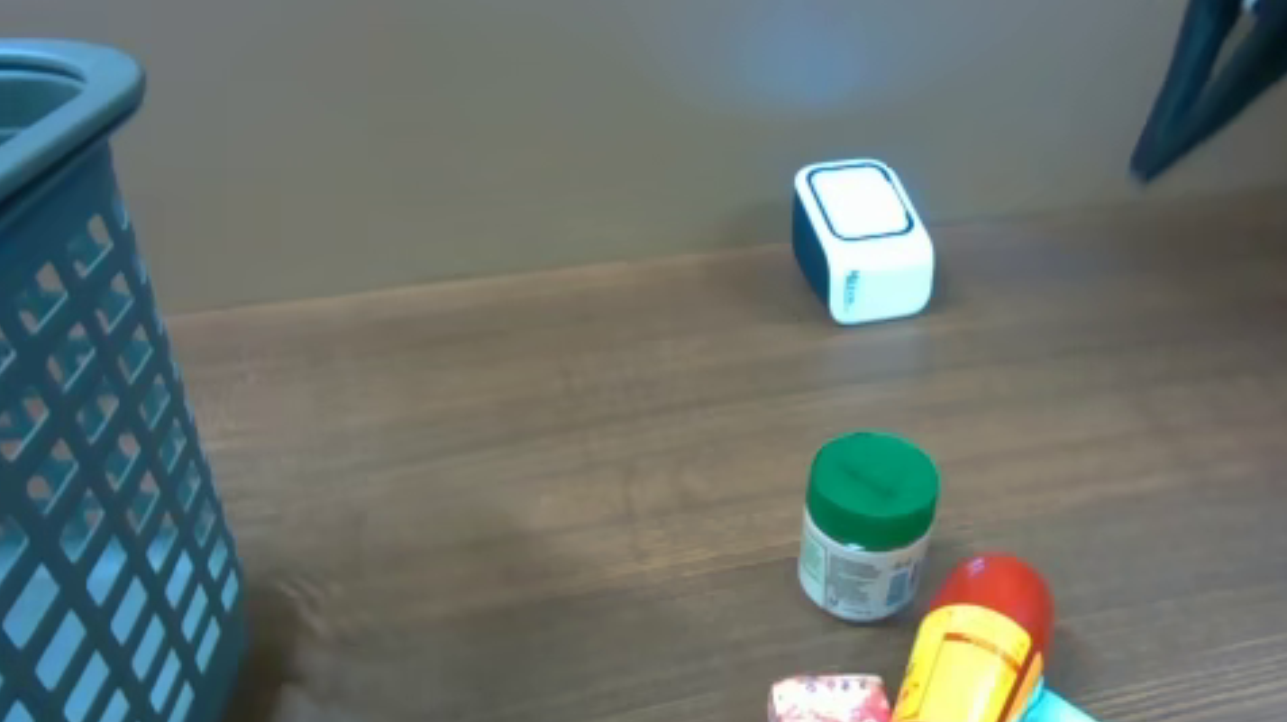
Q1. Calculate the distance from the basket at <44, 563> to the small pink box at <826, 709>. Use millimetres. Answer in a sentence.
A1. The basket at <44, 563> and the small pink box at <826, 709> sit about 308 millimetres from each other.

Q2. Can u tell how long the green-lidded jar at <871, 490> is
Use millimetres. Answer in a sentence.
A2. Physically, the green-lidded jar at <871, 490> is about 100 millimetres in length.

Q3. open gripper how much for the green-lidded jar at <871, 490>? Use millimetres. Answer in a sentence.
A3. To grasp the green-lidded jar at <871, 490>, the gripper must open about 59 millimetres.

